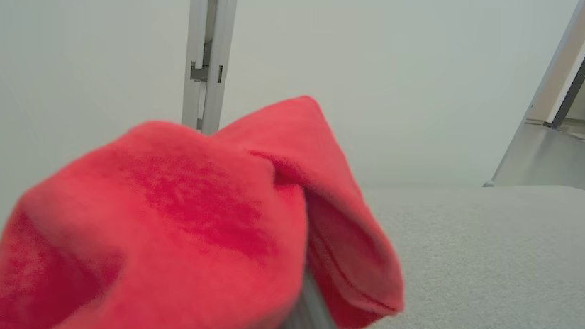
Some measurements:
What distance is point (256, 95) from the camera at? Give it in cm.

About 75.7 cm

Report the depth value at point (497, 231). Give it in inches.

About 21.8 in

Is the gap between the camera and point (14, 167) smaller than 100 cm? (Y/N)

Y

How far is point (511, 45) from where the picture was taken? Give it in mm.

About 992 mm

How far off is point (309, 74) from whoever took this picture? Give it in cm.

About 78.6 cm

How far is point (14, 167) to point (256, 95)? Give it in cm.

About 50.9 cm

